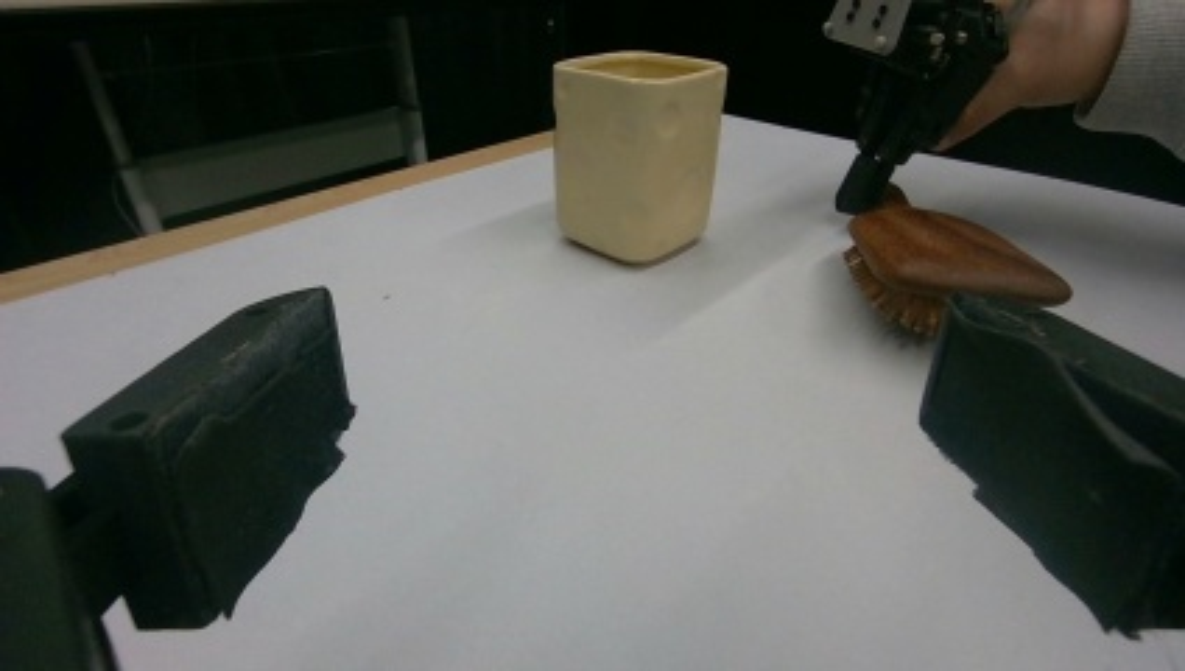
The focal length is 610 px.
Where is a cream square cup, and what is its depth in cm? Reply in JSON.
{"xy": [638, 99], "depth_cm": 31.6}
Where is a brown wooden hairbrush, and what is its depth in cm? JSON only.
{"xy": [923, 255], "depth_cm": 30.2}
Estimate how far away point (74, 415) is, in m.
0.252
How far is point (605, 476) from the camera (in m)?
0.231
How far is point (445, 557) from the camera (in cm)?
19.9
